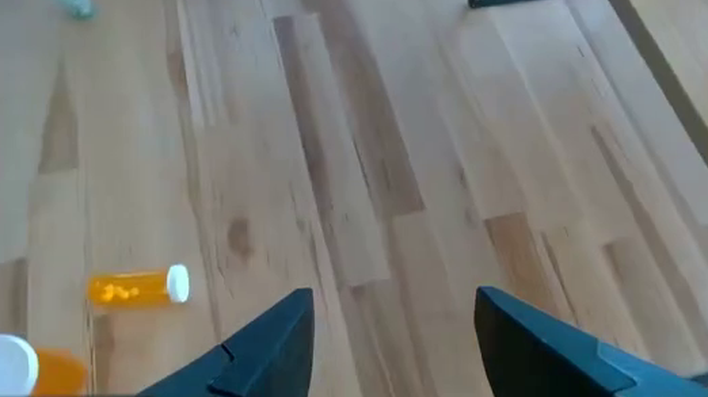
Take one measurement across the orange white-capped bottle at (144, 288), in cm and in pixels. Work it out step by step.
Physical size ≈ 7.2 cm
Opposite edges: (89, 296), (188, 282)
Size in the image = √((188 - 89)² + (296 - 282)²) = 100 px
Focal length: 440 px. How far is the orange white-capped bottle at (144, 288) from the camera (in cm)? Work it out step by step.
Distance from the camera = focal length × physical size / size in the image = 440 × 7.2 / 100 = 31.7 cm
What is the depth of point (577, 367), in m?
0.066
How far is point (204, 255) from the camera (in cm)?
33.6
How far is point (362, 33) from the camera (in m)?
0.428
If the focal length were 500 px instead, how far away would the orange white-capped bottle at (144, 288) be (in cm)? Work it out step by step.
Distance from the camera = focal length × physical size / size in the image = 500 × 7.2 / 100 = 36.0 cm
